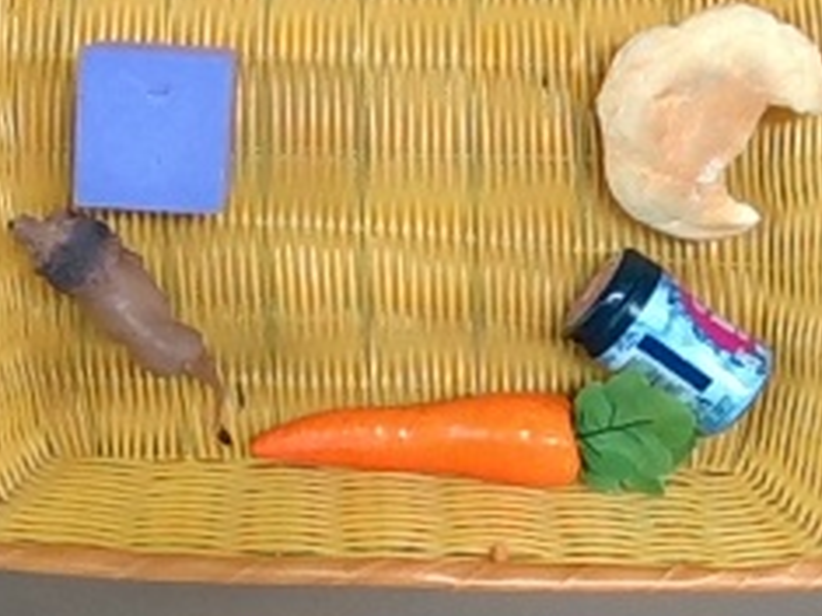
Turn the photo upside down with a half-turn. Is the orange carrot then to the right or left of the purple cube seen at (x=152, y=141)?
[A] left
[B] right
Answer: [A]
Reading this photo left to right like a line of text, which comes first, the purple cube seen at (x=152, y=141) or the orange carrot?
[A] the orange carrot
[B] the purple cube
Answer: [B]
In a largest-first ranking, would it be wrong to place the yellow tray seen at (x=424, y=19) behind the purple cube seen at (x=152, y=141)?
[A] no
[B] yes
Answer: [B]
